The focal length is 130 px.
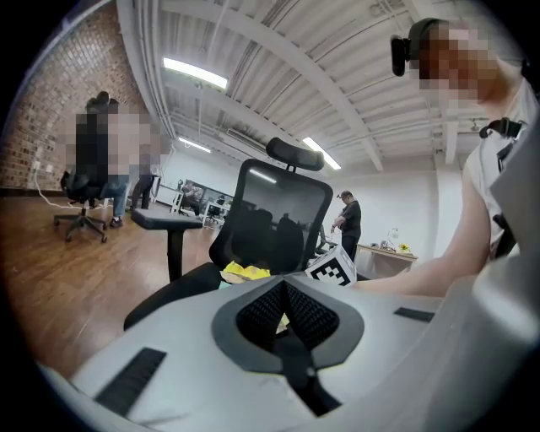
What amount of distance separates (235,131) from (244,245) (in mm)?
4013

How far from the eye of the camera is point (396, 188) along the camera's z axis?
2568 millimetres

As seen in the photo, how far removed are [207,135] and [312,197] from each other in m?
4.74

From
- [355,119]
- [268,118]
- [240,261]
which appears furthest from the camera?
[268,118]

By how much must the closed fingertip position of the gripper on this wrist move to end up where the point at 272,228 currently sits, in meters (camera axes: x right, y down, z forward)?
(-0.053, 0.031, 0.538)

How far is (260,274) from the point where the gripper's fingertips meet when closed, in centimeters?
50.7

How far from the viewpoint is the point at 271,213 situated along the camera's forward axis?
0.66 metres

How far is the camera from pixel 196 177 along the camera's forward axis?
4.26 m

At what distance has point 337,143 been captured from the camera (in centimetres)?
285.4

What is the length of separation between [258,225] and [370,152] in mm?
3140

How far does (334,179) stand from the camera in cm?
406.4

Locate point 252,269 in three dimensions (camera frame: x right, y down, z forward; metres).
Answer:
(-0.133, 0.273, 0.564)

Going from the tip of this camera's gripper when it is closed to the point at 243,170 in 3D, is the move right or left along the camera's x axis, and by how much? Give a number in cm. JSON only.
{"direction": "left", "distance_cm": 21.7}

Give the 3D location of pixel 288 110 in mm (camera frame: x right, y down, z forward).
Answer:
(151, -2206, 2374)

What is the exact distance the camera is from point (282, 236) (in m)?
0.64

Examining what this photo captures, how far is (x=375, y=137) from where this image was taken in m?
2.19

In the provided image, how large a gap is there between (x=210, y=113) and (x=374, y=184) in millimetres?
5034

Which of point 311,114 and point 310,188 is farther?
point 311,114

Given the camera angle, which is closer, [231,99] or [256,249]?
[256,249]

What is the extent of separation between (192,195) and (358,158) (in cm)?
542.4

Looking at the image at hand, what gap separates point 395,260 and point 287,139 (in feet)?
12.62

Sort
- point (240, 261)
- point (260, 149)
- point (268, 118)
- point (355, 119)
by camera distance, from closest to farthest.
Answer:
point (240, 261), point (355, 119), point (268, 118), point (260, 149)

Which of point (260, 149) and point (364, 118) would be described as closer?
point (364, 118)

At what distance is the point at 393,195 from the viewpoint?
259.6cm

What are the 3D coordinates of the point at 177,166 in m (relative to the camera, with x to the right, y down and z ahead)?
(-3.983, -1.740, 3.996)

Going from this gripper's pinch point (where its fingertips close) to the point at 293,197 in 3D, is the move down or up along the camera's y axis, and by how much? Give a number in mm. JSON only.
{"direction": "up", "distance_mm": 133}

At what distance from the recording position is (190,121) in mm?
3093
